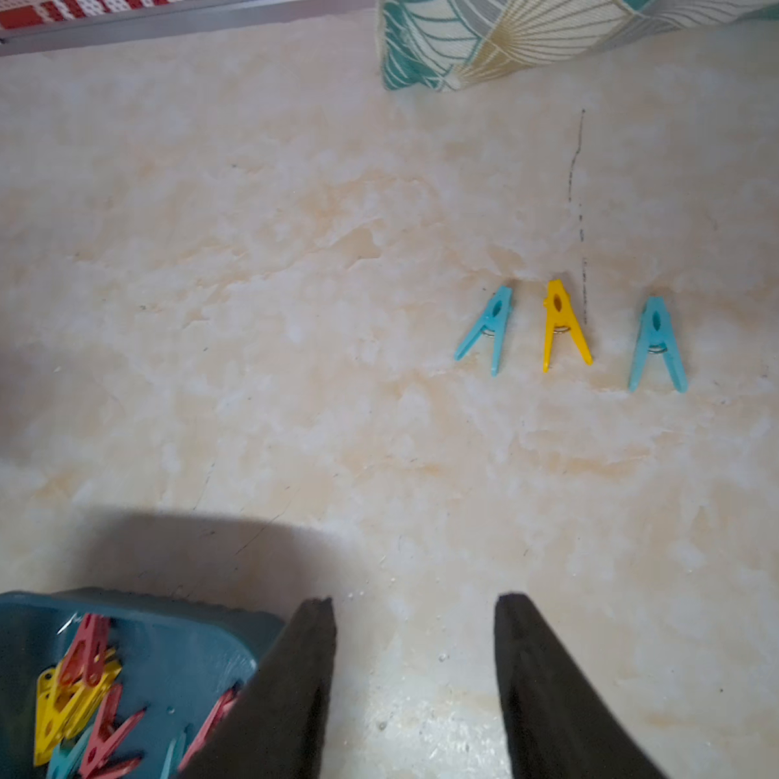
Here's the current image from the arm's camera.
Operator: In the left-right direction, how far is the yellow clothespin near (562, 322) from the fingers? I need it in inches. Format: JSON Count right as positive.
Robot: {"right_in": 3.8}
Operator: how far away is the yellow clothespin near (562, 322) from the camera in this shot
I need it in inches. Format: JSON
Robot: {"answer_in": 10.9}
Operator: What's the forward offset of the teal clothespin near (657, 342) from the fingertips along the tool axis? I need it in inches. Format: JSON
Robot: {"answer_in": 7.2}
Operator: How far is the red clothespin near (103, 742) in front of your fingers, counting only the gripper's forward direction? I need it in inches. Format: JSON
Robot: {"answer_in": 4.2}
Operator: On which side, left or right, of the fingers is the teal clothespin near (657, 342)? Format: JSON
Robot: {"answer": "right"}
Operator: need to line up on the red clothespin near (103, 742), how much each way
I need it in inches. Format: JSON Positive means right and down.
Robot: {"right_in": -8.5, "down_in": 10.3}
